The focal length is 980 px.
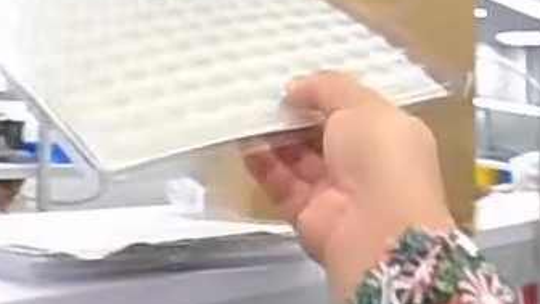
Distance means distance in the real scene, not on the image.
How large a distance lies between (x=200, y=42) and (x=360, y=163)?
0.136 metres

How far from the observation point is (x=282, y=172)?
446 mm

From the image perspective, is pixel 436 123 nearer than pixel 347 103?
No

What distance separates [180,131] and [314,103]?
6.0 cm

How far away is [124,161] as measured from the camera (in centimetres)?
40.3

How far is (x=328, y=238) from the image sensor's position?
38.9cm

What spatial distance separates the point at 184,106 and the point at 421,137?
10.6 centimetres

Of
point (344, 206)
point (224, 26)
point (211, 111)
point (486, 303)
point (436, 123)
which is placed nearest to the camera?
point (486, 303)

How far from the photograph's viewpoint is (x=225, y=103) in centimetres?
44.3

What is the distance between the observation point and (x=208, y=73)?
462mm

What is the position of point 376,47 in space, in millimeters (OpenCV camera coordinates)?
(57, -56, 518)

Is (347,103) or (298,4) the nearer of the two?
(347,103)

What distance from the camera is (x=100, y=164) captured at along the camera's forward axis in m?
0.401

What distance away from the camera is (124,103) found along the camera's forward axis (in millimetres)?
436

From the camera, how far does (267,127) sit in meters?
0.434

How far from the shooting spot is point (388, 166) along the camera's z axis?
1.277ft

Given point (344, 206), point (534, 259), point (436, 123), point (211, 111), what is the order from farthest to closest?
point (534, 259), point (436, 123), point (211, 111), point (344, 206)

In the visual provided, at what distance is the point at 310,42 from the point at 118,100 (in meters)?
0.117

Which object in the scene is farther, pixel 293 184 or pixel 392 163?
pixel 293 184

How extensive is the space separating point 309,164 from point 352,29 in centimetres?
11.4

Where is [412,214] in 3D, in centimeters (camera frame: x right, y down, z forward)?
(5.4, 2.4, 37.3)

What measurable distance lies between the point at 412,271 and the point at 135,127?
0.139 m

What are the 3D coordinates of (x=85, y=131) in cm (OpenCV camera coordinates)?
(-7.6, -0.9, 41.8)
